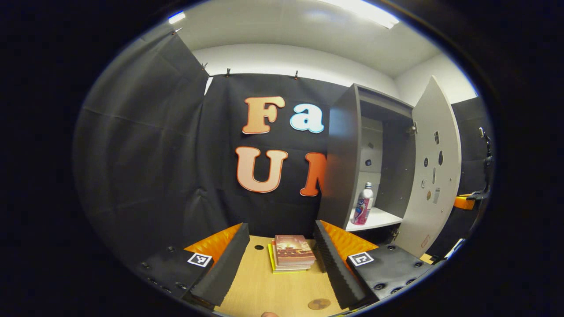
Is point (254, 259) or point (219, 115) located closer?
point (254, 259)

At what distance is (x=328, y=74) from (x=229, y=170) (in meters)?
1.21

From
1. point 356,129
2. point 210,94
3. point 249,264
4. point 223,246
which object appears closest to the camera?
point 223,246

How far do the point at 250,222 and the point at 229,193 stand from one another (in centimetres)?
27.6

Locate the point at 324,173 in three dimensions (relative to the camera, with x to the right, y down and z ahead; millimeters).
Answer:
(283, 98, 886)

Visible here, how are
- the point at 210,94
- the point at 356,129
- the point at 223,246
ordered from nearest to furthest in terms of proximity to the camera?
1. the point at 223,246
2. the point at 356,129
3. the point at 210,94

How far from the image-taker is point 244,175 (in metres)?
0.89

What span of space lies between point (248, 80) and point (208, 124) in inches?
19.05

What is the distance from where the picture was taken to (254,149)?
88.7 centimetres

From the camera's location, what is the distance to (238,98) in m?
0.88

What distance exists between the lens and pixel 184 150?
0.70m

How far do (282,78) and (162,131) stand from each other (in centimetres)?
91.2

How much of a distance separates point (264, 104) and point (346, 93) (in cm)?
57.7

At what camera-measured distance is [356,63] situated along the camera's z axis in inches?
39.66

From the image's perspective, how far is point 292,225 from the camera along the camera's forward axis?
888mm

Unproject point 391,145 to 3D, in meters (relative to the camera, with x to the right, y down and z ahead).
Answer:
(0.654, -0.104, 0.636)

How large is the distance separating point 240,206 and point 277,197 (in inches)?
10.65

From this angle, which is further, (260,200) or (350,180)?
(260,200)

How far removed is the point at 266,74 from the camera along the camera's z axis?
0.90 meters

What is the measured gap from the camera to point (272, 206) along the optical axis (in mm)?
882

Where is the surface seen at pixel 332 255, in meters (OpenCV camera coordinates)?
(0.038, 0.080, 0.076)

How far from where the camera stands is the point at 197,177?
32.21 inches
